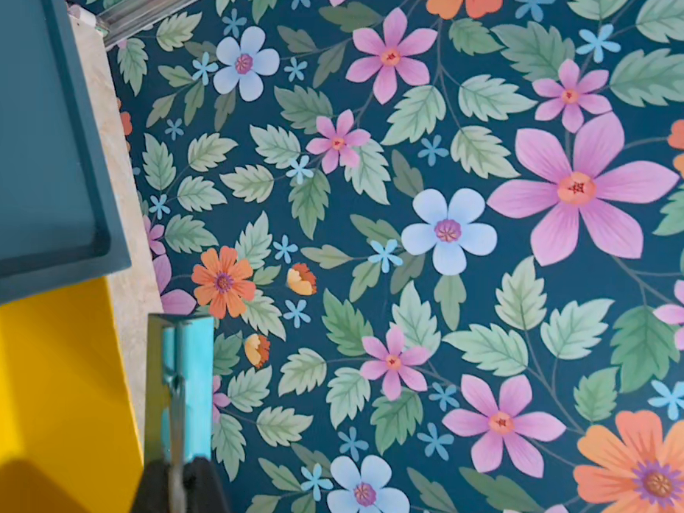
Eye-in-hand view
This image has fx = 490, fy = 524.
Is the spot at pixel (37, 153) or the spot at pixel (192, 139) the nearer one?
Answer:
The spot at pixel (37, 153).
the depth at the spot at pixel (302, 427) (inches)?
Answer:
25.3 in.
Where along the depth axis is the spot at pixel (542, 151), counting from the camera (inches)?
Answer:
22.5 in.
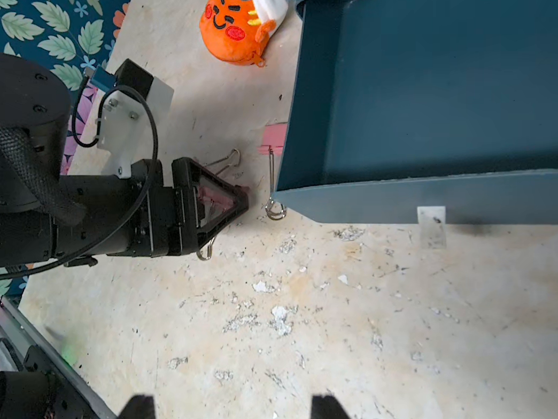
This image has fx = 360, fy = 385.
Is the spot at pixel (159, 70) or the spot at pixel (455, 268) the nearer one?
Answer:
The spot at pixel (455, 268).
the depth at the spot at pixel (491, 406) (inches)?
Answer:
8.0 in.
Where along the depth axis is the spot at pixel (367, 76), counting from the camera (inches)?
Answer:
11.8 in.
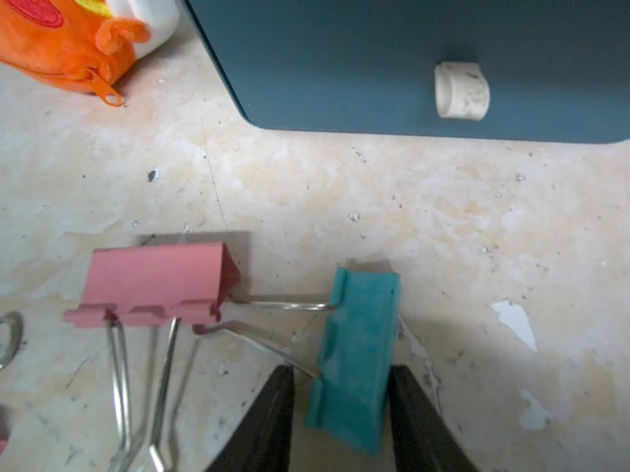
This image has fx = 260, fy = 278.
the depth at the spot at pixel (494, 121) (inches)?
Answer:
4.1 in.
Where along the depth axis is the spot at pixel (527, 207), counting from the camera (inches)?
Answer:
4.1 in.
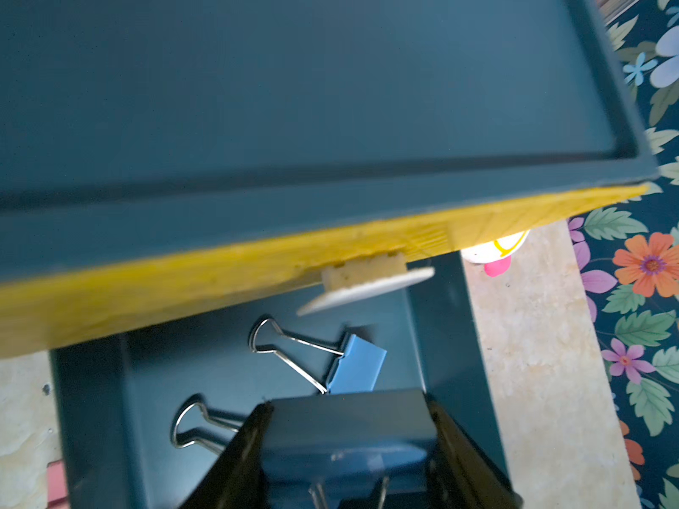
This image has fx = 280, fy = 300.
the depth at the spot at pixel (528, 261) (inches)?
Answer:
15.5 in.
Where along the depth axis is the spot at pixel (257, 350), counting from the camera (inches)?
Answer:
7.3 in.
